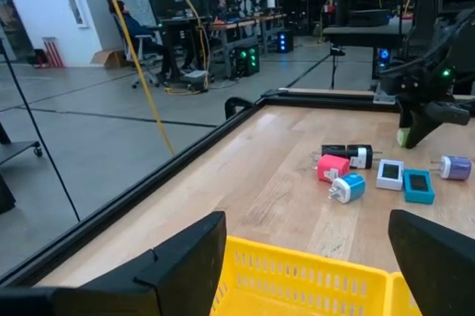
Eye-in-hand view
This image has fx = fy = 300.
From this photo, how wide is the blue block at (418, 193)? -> 3.5 cm
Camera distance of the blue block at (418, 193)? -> 38.5 cm
